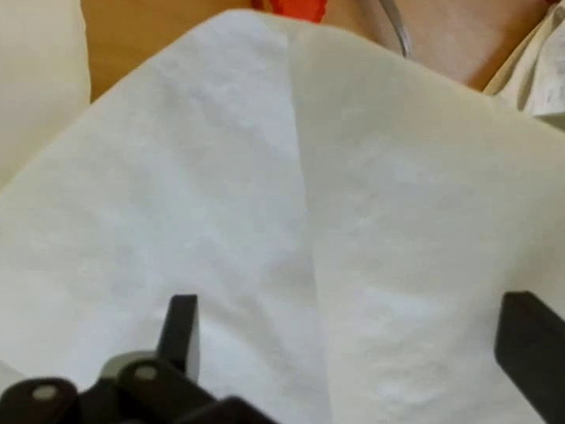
lens-to-creased sheet located at [202, 192] distance ... 194 mm.
lens-to-point at [431, 203] distance ... 157 mm.
distance from the point at [522, 381] to the creased sheet located at [202, 192] ... 111 mm.
